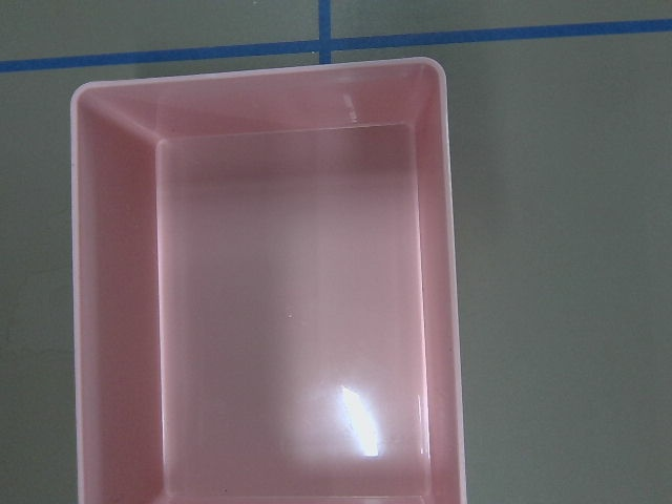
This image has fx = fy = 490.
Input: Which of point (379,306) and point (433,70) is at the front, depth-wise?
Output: Point (433,70)
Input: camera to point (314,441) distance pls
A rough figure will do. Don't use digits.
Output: Forty centimetres
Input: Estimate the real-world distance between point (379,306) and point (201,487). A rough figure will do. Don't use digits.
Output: Twenty-one centimetres
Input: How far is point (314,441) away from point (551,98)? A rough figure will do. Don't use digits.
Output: Thirty-four centimetres
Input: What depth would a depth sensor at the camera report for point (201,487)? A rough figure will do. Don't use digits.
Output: Forty-one centimetres
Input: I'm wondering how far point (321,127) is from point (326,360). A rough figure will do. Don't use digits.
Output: Nineteen centimetres
